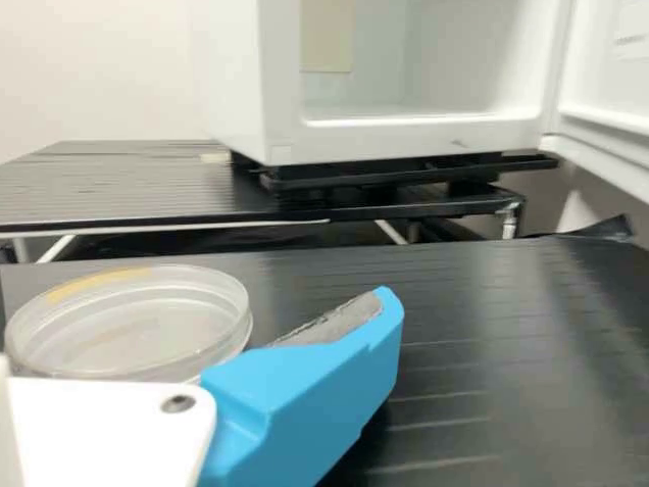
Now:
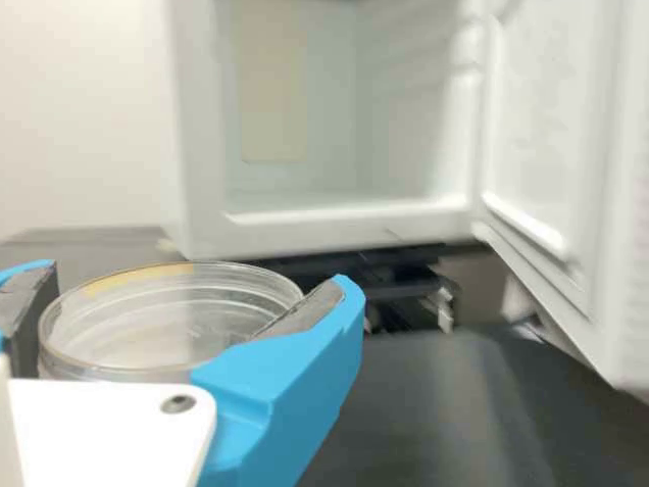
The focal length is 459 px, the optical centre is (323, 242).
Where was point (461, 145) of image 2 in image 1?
[538, 51]
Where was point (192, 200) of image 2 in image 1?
[269, 102]
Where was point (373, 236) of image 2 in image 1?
[445, 146]
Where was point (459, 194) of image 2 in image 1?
[532, 105]
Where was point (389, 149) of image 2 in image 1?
[446, 57]
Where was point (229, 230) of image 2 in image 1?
[304, 135]
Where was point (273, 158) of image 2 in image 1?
[321, 66]
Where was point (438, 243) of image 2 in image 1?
[505, 156]
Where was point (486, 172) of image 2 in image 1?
[563, 80]
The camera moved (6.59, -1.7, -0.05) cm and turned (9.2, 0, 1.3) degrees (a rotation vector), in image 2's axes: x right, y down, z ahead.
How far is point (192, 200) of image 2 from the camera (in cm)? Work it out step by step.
Match in image 1: (269, 102)
Lens distortion: small
Corrected for the turn = (269, 102) rotated by (-9.2, 0, -1.3) degrees = (269, 181)
Shift in x = 269 - 192 = 77 px
Pixels from centre = 269 - 323 = -54 px
Depth = (focal length * move right - pixels from centre * move ahead) / shift = (459 * 6.59 - (-54) * (-0.05)) / 77 = (3024.81 - 2.7) / 77 = 3022.11 / 77 = 39.2 cm
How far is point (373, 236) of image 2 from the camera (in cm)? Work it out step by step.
Match in image 1: (445, 146)
Lens distortion: small
Corrected for the turn = (445, 146) rotated by (-9.2, 0, -1.3) degrees = (441, 218)
Shift in x = 441 - 373 = 68 px
Pixels from centre = 441 - 323 = 118 px
Depth = (focal length * move right - pixels from centre * move ahead) / shift = (459 * 6.59 - 118 * (-0.05)) / 68 = (3024.81 - (-5.9)) / 68 = 3030.71 / 68 = 44.6 cm
